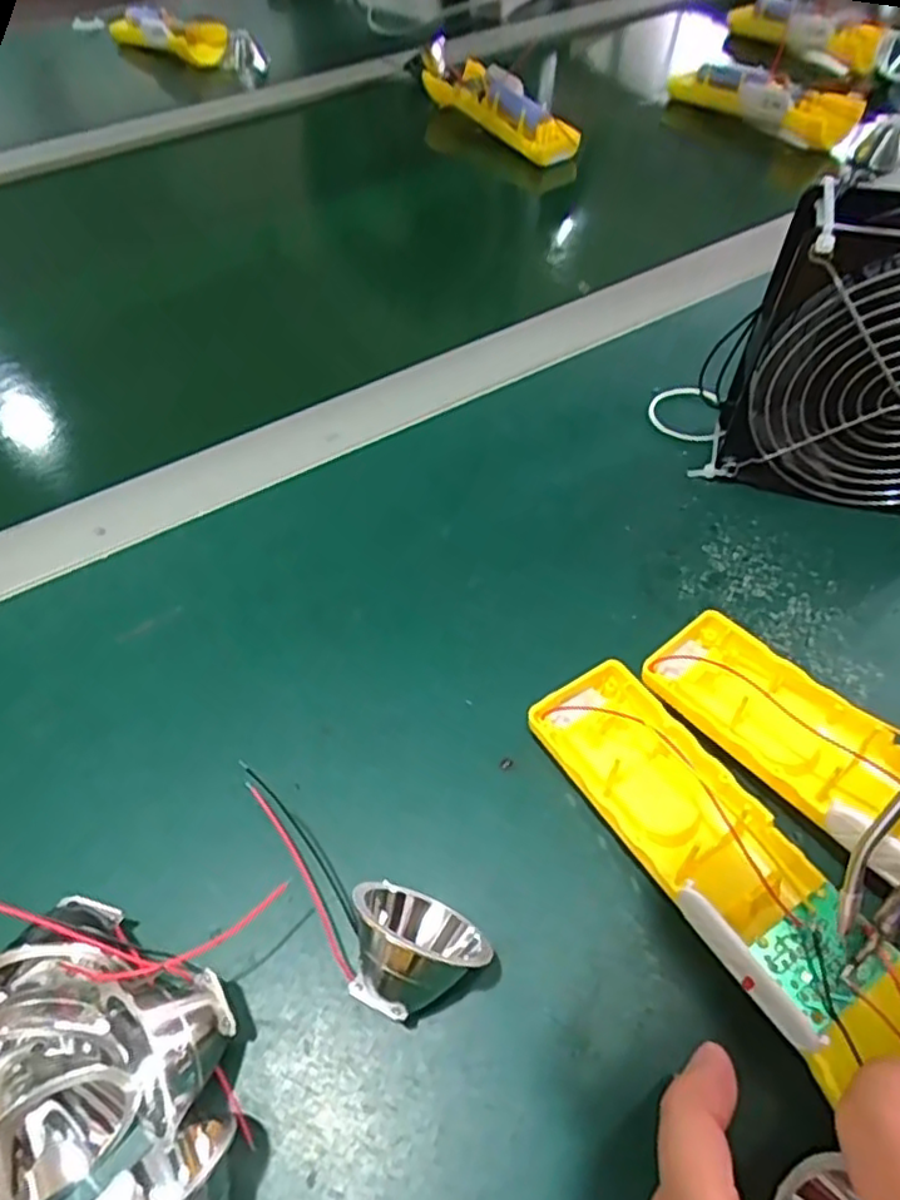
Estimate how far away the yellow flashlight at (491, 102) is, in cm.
60.8
